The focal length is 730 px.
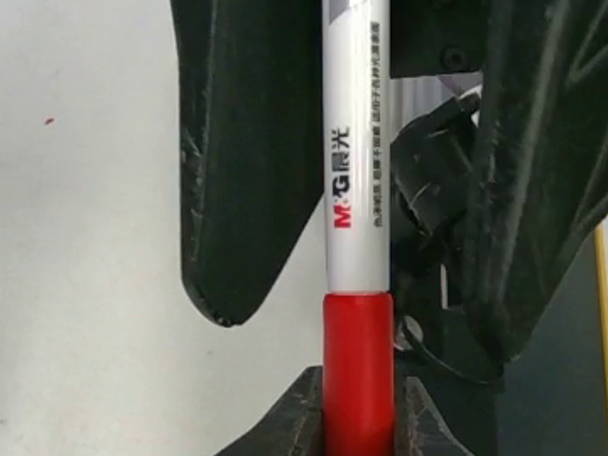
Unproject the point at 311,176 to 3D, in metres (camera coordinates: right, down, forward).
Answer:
(0.002, -0.009, 0.139)

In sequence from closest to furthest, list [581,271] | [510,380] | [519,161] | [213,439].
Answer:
[519,161], [213,439], [510,380], [581,271]

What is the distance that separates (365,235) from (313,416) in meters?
0.029

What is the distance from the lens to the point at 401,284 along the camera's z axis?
1.852ft

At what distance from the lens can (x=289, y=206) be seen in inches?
5.24

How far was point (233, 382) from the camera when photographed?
493mm

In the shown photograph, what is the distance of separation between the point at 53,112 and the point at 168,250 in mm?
131

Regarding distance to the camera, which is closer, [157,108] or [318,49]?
[318,49]

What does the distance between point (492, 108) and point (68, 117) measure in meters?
0.505

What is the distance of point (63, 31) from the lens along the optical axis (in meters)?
0.594

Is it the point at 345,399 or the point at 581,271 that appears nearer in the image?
the point at 345,399

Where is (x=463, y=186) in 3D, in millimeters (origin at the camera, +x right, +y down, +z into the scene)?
(102, -26, 462)

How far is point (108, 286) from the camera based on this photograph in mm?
500

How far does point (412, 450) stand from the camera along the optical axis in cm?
9.7

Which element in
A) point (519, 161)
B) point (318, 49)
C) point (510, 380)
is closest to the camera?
point (519, 161)

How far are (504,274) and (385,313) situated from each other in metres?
0.027

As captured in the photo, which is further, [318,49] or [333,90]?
[318,49]

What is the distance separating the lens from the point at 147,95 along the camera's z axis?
590mm

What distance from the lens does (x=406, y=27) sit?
0.523ft

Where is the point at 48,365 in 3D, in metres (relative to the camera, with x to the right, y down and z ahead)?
(-0.155, 0.085, 0.461)

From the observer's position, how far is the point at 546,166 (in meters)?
0.095

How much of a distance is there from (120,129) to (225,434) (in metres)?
0.240

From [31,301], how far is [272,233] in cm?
38.9
